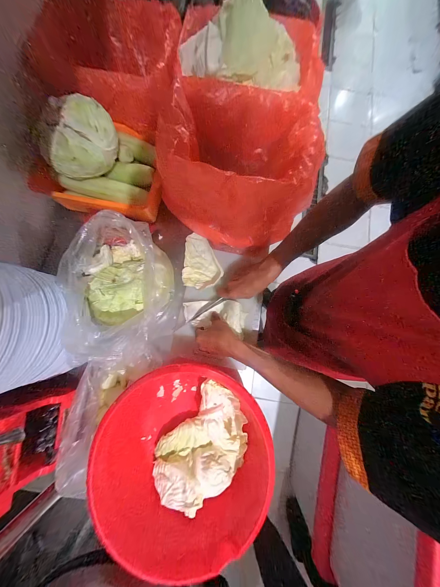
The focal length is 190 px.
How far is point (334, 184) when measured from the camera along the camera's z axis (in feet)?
6.69

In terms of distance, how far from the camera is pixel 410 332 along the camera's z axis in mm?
296

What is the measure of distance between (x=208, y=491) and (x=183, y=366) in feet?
0.80

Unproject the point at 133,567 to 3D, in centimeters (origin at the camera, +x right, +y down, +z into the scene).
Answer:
(-13.2, 41.9, 28.3)

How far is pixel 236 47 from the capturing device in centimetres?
35.9

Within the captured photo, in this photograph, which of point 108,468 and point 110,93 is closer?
point 108,468

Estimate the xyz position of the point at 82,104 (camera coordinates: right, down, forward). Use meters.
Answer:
(-0.275, -0.377, 0.370)

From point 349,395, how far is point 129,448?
1.450ft

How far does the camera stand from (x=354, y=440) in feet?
0.81

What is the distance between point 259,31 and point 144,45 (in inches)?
12.16

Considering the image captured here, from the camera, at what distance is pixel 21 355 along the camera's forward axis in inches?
11.22

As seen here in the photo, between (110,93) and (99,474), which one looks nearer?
(99,474)

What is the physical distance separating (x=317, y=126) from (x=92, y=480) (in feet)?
2.57

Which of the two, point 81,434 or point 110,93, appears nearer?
point 81,434

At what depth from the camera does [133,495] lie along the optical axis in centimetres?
35.3

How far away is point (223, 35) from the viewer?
14.79 inches

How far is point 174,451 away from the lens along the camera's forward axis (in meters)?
0.40

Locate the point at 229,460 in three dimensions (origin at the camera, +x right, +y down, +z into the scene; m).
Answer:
(0.019, 0.343, 0.381)

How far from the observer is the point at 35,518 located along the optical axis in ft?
1.05

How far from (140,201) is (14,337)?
0.37 meters

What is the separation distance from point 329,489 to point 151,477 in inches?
34.43
